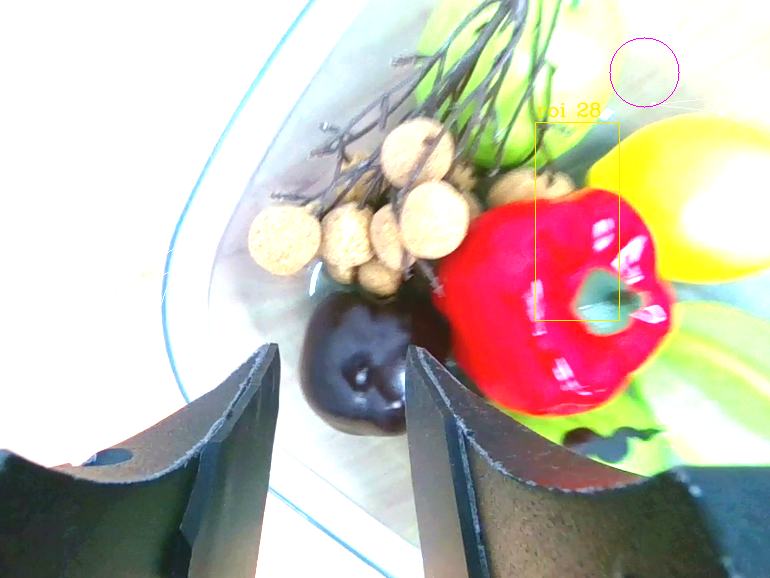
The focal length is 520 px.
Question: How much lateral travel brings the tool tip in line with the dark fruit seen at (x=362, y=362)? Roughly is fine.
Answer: right by 7 mm

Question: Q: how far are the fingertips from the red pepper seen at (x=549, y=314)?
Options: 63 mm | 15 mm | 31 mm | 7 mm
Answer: 63 mm

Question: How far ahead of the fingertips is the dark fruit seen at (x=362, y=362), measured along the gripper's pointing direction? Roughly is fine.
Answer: 23 mm

